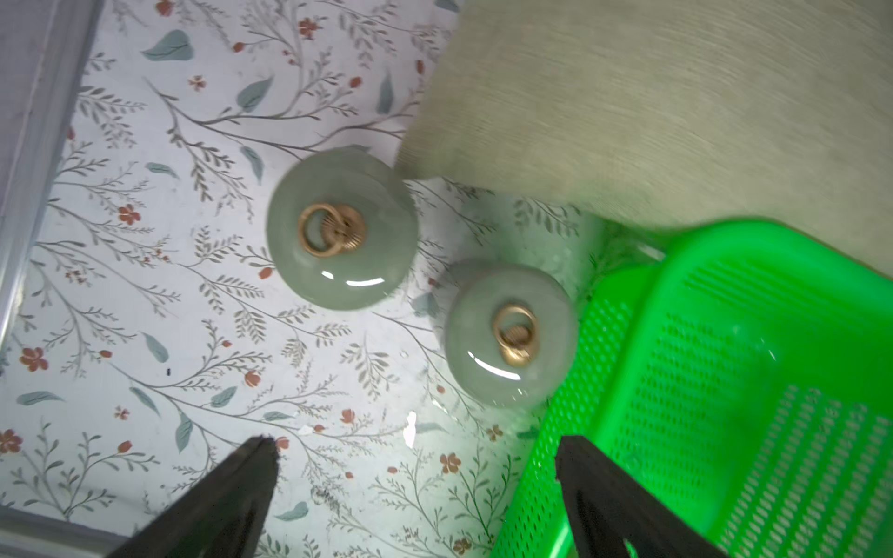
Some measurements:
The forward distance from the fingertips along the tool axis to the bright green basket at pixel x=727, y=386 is 15.1 cm.
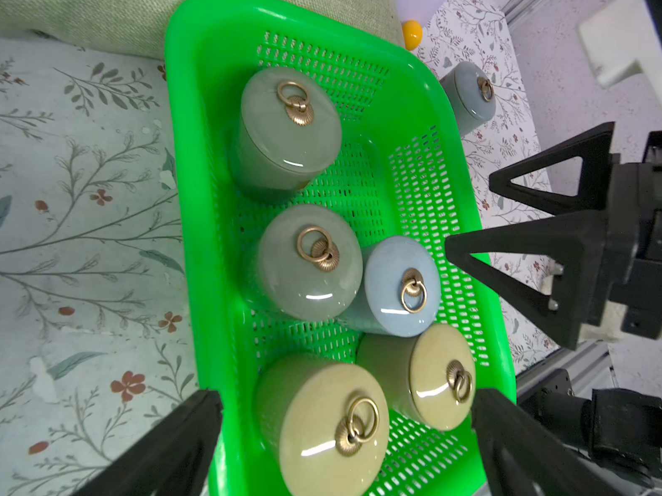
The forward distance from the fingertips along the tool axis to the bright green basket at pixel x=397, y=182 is 28.4 cm.
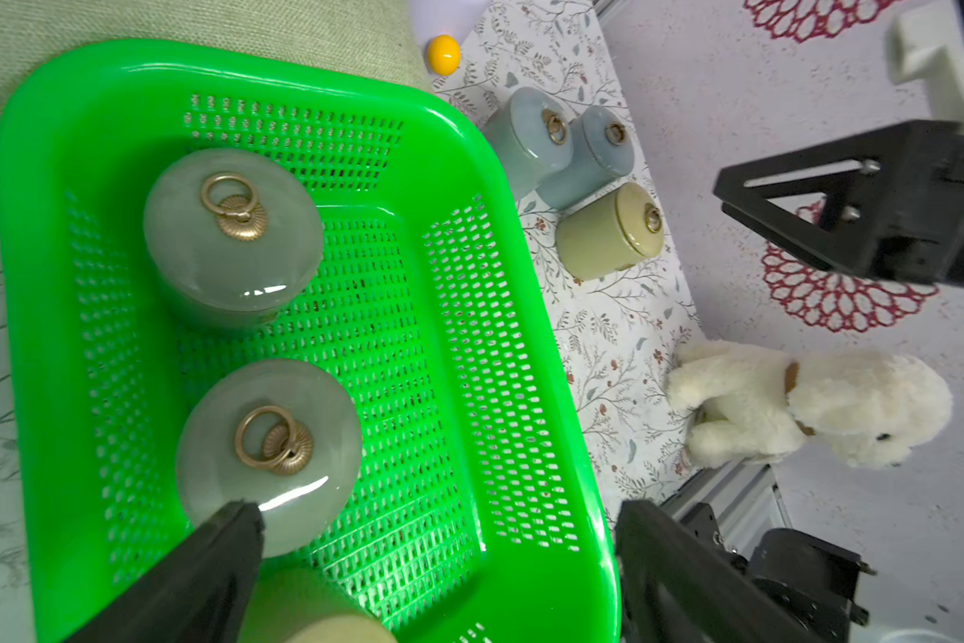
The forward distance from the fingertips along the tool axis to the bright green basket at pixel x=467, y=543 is 13.0 cm.
